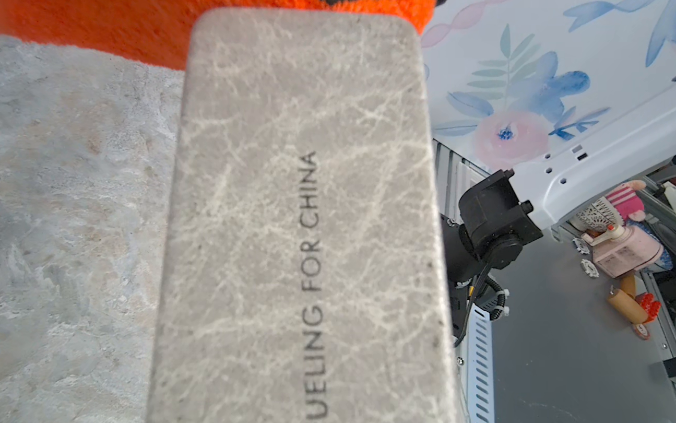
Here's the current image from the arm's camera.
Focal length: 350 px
please estimate depth for the spot at (x=232, y=377)
1) 3.2 cm
2) 6.7 cm
2)
Which is nearest the camera out of the spot at (x=96, y=219) and the spot at (x=259, y=129)?
1) the spot at (x=96, y=219)
2) the spot at (x=259, y=129)
2)
is the spot at (x=366, y=225) behind the spot at (x=78, y=165) depth-wise
1) No
2) Yes
1)
From the viewpoint of this shot, is the spot at (x=128, y=180) under 50 cm away?
1) Yes
2) No
1)
